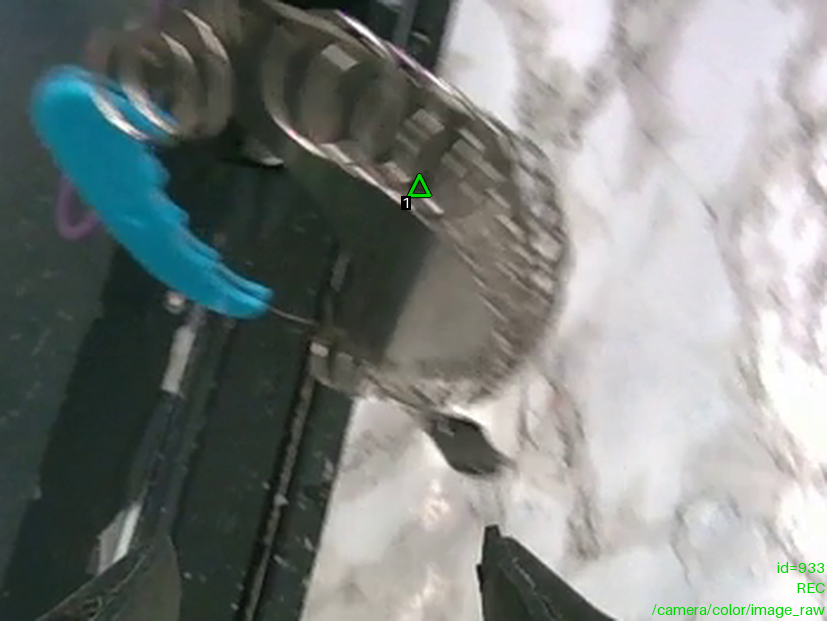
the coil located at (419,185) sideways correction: Right by 0.6 in.
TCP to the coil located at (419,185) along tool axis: 2.2 in.
